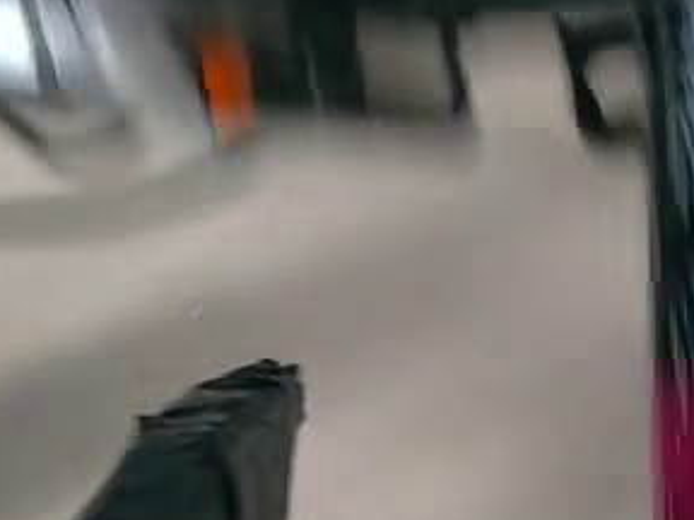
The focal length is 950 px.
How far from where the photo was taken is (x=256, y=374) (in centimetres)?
10.3

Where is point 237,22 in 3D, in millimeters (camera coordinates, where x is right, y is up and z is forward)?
(-16, 34, 142)

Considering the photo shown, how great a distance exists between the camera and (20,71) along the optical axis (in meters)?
0.20

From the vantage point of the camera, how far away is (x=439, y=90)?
138 mm

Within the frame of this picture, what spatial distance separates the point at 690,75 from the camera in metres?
0.11

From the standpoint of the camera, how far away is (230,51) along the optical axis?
0.483 feet

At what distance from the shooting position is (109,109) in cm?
20.3

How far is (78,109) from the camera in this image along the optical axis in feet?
0.67

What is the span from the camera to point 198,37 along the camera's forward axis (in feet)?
0.48

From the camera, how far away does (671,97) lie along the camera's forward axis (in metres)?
0.11
